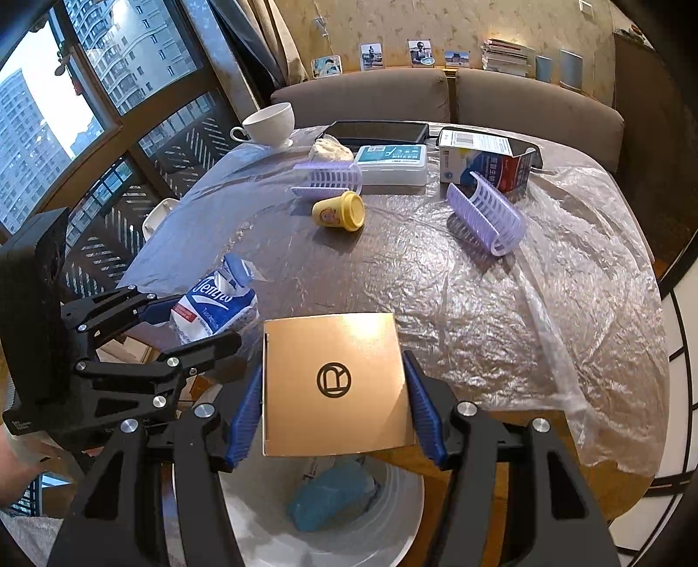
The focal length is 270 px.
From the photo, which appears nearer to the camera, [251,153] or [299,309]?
[299,309]

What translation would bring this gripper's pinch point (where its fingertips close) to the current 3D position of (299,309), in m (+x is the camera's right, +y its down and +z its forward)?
(-0.031, -0.024, 0.084)

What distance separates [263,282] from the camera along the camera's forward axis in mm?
239

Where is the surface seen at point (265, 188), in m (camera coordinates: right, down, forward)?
(-0.096, -0.143, 0.334)

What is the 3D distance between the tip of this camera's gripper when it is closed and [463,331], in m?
0.094

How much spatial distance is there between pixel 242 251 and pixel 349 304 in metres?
0.140

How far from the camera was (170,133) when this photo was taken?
100.8 centimetres

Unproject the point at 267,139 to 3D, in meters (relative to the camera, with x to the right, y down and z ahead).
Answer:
(-0.111, -0.248, 0.370)

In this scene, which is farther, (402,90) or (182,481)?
(402,90)

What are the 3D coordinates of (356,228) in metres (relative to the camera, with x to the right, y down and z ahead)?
(0.018, -0.060, 0.238)

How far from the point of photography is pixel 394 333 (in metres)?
0.108

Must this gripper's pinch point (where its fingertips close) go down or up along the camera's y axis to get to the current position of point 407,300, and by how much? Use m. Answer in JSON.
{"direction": "up", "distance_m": 0.032}

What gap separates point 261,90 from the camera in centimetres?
114.7

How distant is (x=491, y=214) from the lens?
185 millimetres

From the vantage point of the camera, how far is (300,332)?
0.108m

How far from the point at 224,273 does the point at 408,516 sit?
0.245 meters

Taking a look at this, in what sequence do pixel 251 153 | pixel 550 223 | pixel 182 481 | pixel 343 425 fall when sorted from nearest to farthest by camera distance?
pixel 182 481
pixel 343 425
pixel 550 223
pixel 251 153

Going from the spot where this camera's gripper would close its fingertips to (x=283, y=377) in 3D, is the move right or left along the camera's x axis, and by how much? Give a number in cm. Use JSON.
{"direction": "left", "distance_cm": 2.2}

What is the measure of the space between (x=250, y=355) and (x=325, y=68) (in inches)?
63.16

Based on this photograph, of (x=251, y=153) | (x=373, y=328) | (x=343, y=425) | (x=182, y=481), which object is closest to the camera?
(x=182, y=481)

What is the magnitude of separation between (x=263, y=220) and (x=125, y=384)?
23.1 cm

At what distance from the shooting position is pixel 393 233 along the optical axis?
0.232m

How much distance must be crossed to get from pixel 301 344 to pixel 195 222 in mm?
329

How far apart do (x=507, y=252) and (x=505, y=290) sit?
0.036m

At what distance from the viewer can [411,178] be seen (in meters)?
0.255

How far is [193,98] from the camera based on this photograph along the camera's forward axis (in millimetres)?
974

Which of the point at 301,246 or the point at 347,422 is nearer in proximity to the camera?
the point at 347,422
